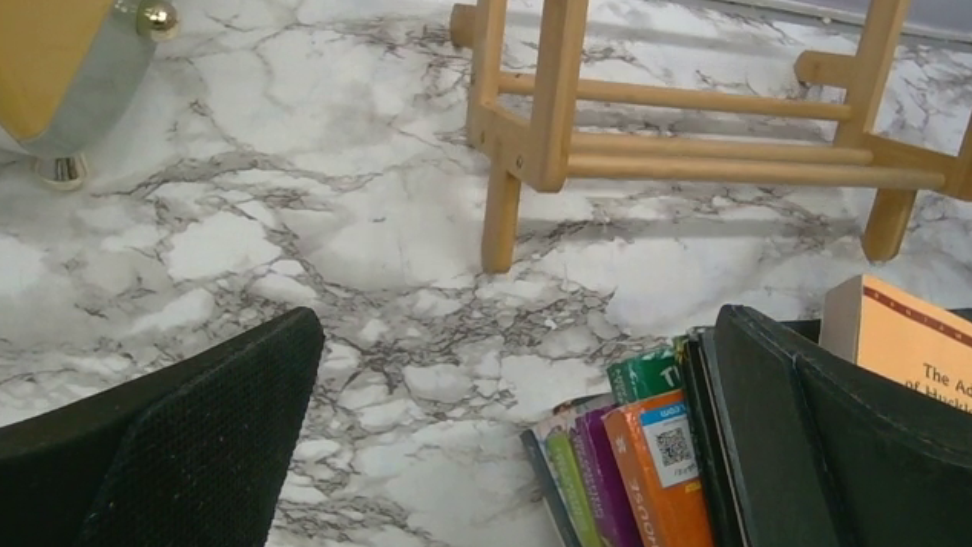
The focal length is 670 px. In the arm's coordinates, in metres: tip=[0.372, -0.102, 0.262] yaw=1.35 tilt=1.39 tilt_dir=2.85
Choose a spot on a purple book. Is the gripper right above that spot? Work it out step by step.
Purple book: at (603, 483)
Where the gripper would land: (369, 484)
Error right in the picture ~ 0.086 m
Error up in the picture ~ -0.010 m
Picture right, in the arm's axes = (cos(yaw), sin(yaw)) = (cos(1.35), sin(1.35)) = (0.219, 0.976)
Picture up, in the arm's axes = (-sin(yaw), cos(yaw)) = (-0.976, 0.219)
Move = error right * picture right + error up * picture up = 0.086 * (0.219, 0.976) + (-0.010) * (-0.976, 0.219) = (0.029, 0.082) m
New position = tip + move = (0.372, -0.102) + (0.029, 0.082) = (0.401, -0.020) m
Length of the move = sqrt(0.029**2 + 0.082**2) = 0.087 m
Lined up (within 0.02 m)? 0.087 >= 0.02, so no
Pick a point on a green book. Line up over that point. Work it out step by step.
Green book: at (644, 376)
Where the gripper would land: (369, 484)
Error right in the picture ~ 0.096 m
Error up in the picture ~ 0.031 m
Picture right, in the arm's axes = (cos(yaw), sin(yaw)) = (cos(1.35), sin(1.35)) = (0.219, 0.976)
Picture up, in the arm's axes = (-sin(yaw), cos(yaw)) = (-0.976, 0.219)
Move = error right * picture right + error up * picture up = 0.096 * (0.219, 0.976) + 0.031 * (-0.976, 0.219) = (-0.009, 0.100) m
New position = tip + move = (0.372, -0.102) + (-0.009, 0.100) = (0.363, -0.002) m
Length of the move = sqrt((-0.009)**2 + 0.100**2) = 0.100 m
Lined up already (within 0.02 m)? 0.100 >= 0.02, so no
